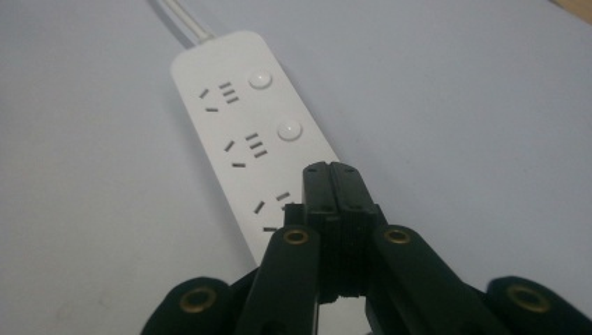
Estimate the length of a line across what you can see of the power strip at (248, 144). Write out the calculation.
Physical size ≈ 6.5 cm
Endpoints: (211, 161), (311, 117)
Apparent size = √((311 − 211)² + (161 − 117)²) = 109 px
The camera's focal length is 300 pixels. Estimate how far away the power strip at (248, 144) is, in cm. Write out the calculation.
Distance from the camera = focal length × physical size ÷ apparent size = 300 × 6.5 ÷ 109 = 17.9 cm
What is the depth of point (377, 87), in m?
0.234
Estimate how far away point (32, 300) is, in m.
0.175
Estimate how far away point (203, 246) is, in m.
0.187
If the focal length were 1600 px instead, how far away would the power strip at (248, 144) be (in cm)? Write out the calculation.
Distance from the camera = focal length × physical size ÷ apparent size = 1600 × 6.5 ÷ 109 = 95.4 cm
